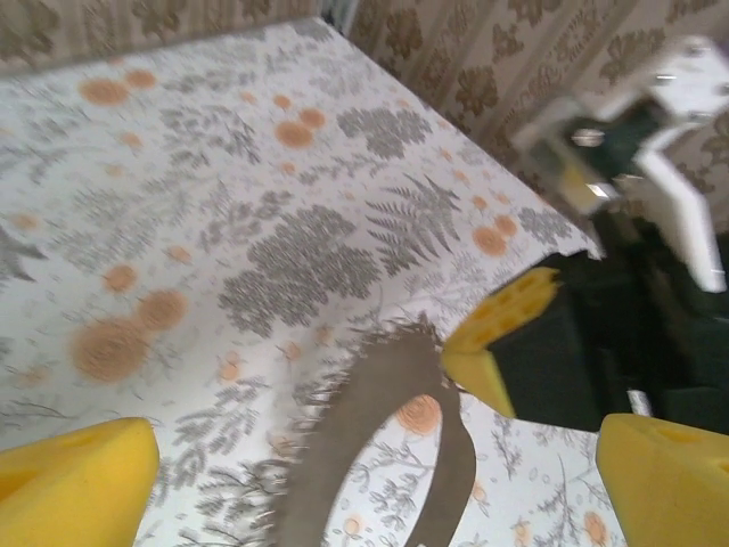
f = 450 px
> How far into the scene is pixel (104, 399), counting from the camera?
Around 27.4 centimeters.
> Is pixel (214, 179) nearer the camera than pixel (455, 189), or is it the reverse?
It looks like pixel (214, 179) is nearer.
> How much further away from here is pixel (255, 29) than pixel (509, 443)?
by 21.3 centimeters
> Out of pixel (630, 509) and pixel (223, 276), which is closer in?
The nearer one is pixel (630, 509).
